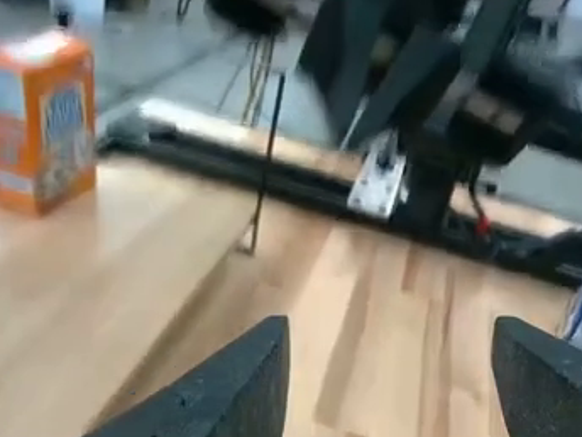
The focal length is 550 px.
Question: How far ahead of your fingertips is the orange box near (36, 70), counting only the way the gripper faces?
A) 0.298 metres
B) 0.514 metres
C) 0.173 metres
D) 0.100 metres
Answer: A

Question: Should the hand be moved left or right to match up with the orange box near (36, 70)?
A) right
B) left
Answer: B

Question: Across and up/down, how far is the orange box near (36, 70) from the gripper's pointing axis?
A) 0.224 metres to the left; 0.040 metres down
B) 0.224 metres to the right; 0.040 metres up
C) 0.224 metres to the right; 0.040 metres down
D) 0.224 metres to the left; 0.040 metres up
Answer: D

